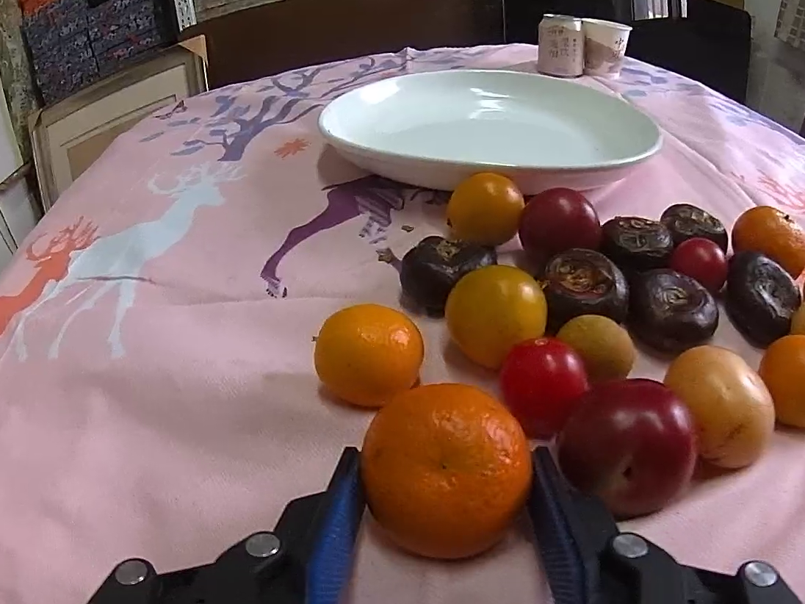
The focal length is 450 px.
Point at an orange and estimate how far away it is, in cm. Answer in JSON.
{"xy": [444, 453], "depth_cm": 10.0}
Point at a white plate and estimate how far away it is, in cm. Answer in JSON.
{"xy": [436, 128], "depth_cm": 34.0}
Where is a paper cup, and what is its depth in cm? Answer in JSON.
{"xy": [607, 38], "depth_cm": 48.3}
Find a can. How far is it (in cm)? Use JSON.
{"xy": [559, 35], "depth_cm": 48.5}
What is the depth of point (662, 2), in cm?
100.7
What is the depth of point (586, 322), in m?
0.153
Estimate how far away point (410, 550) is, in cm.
10.8
